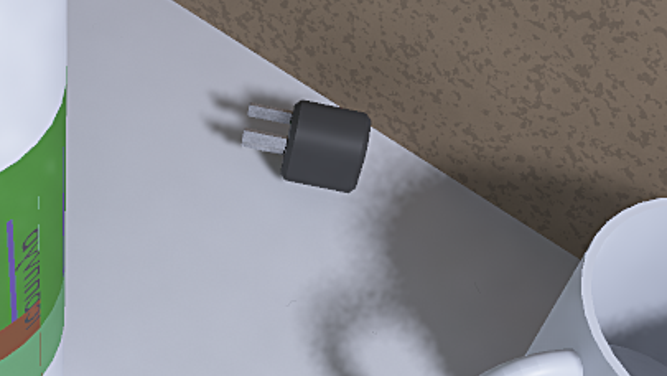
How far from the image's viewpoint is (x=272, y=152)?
0.479 meters

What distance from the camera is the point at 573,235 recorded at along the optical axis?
479mm

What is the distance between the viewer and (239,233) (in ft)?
1.526

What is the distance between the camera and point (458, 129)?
0.479 m

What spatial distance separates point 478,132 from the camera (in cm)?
47.4

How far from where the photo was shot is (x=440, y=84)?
470 mm

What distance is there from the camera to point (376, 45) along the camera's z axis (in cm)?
47.7

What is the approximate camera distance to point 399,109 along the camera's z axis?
19.35 inches

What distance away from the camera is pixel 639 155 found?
0.435m
